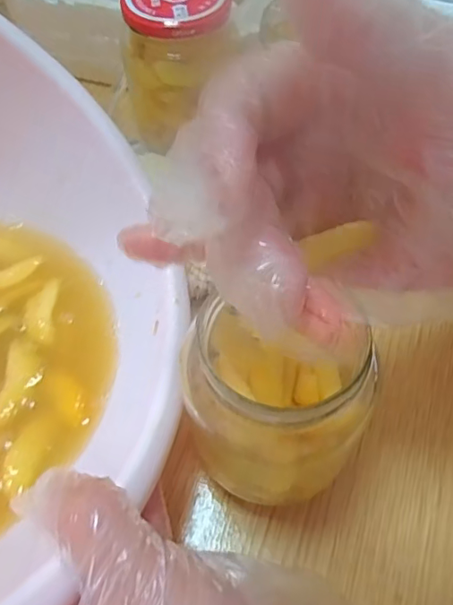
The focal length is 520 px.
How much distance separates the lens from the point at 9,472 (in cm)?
25.0

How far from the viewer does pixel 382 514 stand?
274 millimetres

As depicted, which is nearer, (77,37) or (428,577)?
(428,577)

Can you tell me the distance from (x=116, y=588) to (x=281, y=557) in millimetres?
121

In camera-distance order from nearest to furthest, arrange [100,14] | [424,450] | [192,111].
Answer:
[424,450], [192,111], [100,14]

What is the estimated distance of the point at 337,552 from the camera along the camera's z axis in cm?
26.4

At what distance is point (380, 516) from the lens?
0.273 meters

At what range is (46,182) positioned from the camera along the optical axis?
31.0cm

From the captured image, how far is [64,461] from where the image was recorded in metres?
0.252

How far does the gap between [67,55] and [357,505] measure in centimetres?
40.6

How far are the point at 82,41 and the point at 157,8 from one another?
0.135 metres

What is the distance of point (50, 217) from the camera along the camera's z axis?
316 millimetres

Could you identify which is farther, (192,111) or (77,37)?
(77,37)

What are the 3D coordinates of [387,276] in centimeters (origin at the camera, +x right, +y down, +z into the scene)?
(5.7, -0.9, 18.4)

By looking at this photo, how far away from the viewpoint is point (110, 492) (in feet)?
0.602

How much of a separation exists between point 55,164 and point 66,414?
0.470 ft

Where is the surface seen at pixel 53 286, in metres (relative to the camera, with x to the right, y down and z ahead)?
(-0.101, -0.010, 0.307)

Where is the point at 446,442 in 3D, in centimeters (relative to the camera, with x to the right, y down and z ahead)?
(12.2, 7.7, 29.1)

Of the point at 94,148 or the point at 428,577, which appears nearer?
the point at 428,577

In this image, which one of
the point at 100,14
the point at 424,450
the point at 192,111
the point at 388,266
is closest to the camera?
the point at 388,266

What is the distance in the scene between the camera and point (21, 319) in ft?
0.969

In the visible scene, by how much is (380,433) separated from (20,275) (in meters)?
0.227
